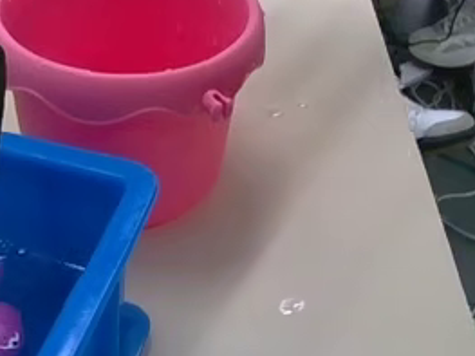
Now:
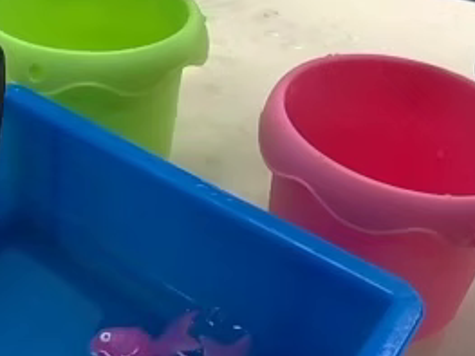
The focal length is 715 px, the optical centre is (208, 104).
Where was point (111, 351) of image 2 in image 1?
out of view
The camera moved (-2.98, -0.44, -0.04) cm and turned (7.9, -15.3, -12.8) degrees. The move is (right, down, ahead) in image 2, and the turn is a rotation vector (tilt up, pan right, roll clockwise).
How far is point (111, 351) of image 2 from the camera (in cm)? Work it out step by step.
Same point in image 1: out of view, so can't triangulate
Estimated depth ≈ 25.6 cm
